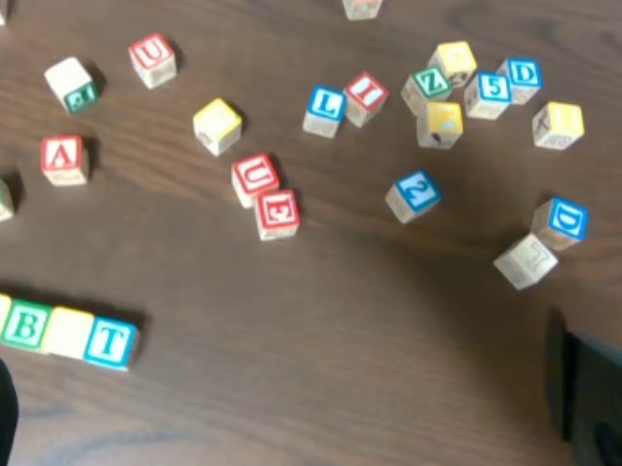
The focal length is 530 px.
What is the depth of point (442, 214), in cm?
46.4
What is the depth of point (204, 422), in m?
0.386
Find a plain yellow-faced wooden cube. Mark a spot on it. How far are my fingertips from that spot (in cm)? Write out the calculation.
Where the fingertips would meet: at (267, 395), depth ≈ 9.5 cm
Plain yellow-faced wooden cube: at (69, 328), depth ≈ 37.3 cm
Ahead = object depth - fingertip depth = 37.3 - 9.5 = 27.8 cm
Right of the fingertips ≈ -14.1 cm
Down from the fingertips ≈ 5.5 cm
Distance = √(ahead² + right² + down²) = √(27.8² + (-14.1)² + 5.5²) = 31.7 cm
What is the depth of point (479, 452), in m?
0.393
